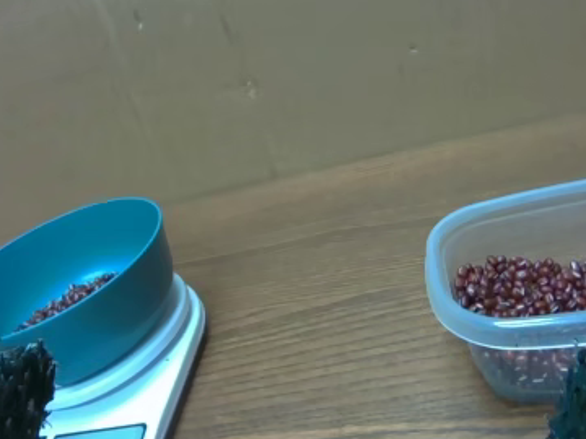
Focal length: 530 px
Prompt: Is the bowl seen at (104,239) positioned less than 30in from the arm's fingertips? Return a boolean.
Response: true

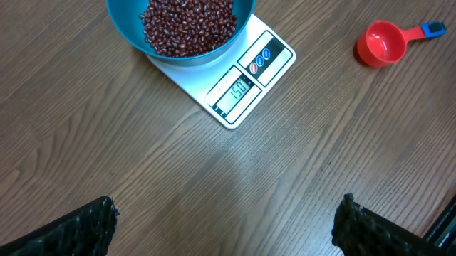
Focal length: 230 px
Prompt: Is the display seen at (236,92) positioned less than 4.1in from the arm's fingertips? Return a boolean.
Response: false

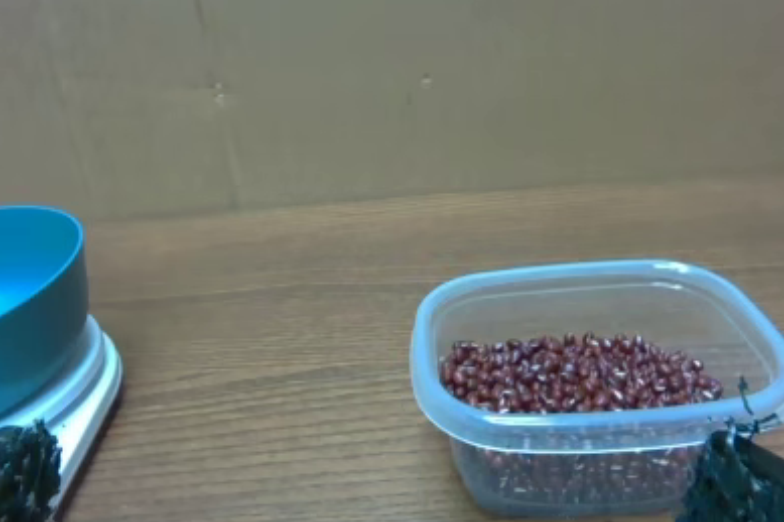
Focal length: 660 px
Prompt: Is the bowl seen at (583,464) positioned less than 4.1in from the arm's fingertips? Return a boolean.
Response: false

